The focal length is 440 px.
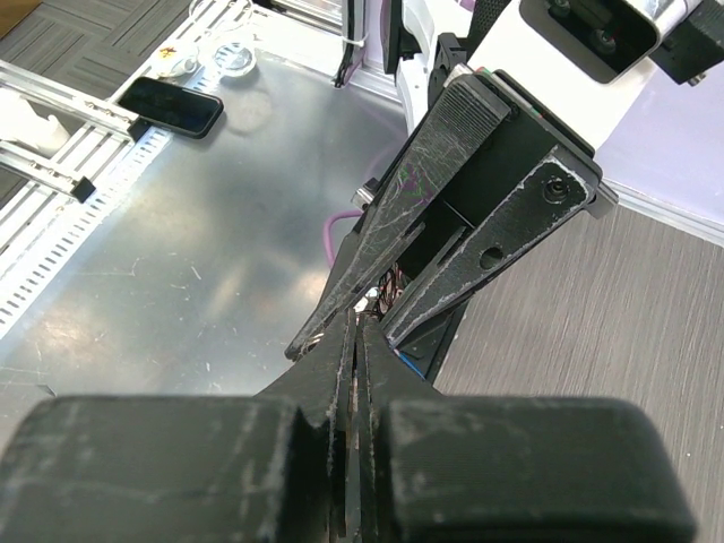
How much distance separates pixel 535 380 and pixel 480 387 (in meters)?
0.067

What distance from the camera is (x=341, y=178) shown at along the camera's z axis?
61.9cm

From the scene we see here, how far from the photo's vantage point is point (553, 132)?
15.5cm

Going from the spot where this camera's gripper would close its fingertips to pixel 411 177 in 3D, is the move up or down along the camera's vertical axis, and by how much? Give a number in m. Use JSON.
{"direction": "up", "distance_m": 0.053}

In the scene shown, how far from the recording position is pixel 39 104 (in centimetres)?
65.5

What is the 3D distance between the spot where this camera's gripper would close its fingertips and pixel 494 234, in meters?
0.061

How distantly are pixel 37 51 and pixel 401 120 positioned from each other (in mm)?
1860

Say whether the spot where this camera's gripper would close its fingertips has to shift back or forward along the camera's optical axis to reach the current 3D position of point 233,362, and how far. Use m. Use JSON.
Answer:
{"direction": "forward", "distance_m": 0.362}

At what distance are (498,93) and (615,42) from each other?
0.123ft

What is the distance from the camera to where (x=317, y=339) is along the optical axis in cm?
16.8

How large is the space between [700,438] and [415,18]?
0.549m

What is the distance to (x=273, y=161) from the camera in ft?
2.057

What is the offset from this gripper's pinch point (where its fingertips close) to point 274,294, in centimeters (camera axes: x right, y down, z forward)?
(-10.7, 1.1, 39.7)

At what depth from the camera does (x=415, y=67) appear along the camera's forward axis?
1.597 ft

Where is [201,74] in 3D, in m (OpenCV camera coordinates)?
(-0.252, -0.307, 0.686)

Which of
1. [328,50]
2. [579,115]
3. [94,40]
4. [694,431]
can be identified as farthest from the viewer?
[94,40]

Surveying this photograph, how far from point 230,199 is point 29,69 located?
5.650ft

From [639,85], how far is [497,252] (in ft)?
0.241

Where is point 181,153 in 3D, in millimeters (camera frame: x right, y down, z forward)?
(-260, -168, 628)

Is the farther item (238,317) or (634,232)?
(634,232)

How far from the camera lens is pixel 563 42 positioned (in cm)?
14.9

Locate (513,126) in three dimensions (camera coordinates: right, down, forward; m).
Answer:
(0.054, -0.052, 0.159)

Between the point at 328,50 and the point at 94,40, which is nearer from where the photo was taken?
the point at 328,50

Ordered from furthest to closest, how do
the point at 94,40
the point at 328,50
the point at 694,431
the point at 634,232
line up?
the point at 94,40 → the point at 328,50 → the point at 634,232 → the point at 694,431

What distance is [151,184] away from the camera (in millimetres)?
606

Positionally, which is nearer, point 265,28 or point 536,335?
point 536,335

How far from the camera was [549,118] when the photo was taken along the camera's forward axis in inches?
6.36
